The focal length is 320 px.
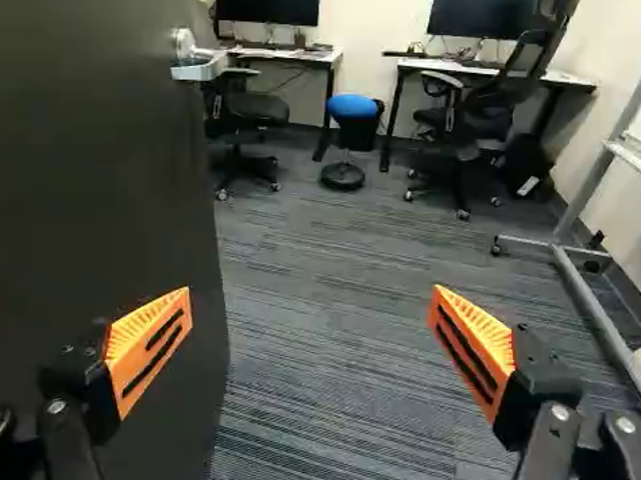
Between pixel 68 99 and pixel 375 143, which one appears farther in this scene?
pixel 375 143

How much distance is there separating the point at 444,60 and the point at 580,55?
2.978 ft

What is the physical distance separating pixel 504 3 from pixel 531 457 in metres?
2.844

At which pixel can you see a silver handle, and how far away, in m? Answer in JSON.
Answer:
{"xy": [192, 57], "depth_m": 0.501}

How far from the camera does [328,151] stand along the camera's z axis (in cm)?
284.6

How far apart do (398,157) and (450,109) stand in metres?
1.011

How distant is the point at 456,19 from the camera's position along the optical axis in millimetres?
2212

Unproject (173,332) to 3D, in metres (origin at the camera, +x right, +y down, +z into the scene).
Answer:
(-0.080, 0.050, 0.173)

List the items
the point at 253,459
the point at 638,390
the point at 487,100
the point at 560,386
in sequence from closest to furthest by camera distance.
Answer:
1. the point at 560,386
2. the point at 253,459
3. the point at 638,390
4. the point at 487,100

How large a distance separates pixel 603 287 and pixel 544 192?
923 mm

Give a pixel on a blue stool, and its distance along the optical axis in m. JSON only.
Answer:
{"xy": [356, 113], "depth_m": 1.935}

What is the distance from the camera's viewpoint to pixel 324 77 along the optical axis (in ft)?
9.133

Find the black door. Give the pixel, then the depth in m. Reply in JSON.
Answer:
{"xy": [22, 154], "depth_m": 0.214}

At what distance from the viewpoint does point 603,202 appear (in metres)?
1.843

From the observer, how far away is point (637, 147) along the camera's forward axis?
1300 millimetres

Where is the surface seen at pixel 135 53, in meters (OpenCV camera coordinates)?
(-0.223, -0.225, 0.361)

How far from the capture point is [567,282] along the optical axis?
1.682 m

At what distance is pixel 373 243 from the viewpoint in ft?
5.960

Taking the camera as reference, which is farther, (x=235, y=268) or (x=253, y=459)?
(x=235, y=268)

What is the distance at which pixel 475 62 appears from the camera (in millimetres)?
2330
